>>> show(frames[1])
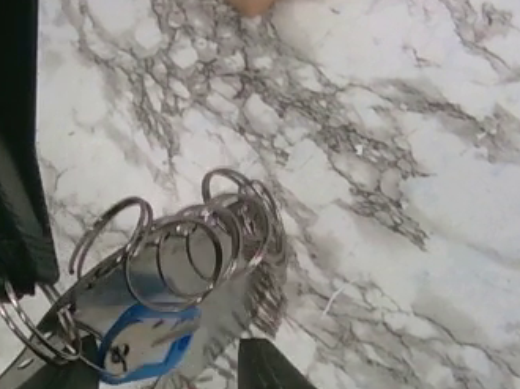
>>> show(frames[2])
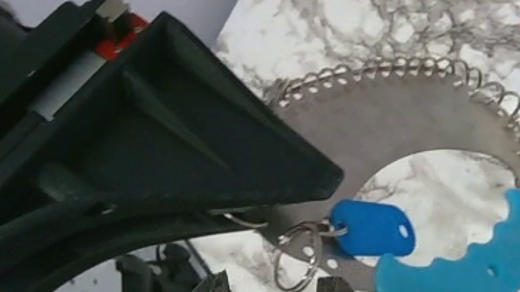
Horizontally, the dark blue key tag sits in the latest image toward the right.
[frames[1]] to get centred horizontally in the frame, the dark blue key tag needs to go right.
